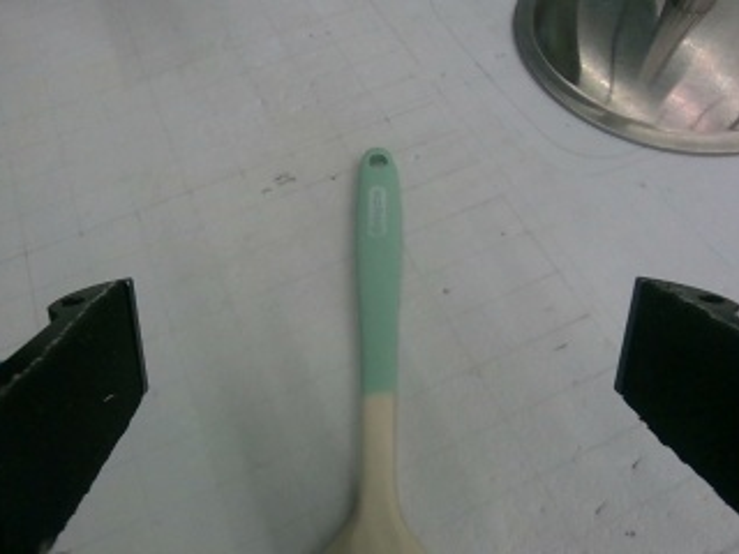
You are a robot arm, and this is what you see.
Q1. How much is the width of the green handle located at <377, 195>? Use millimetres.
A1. Roughly 16 mm.

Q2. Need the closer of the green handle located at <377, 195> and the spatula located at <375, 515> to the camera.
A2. The spatula is closer to the camera.

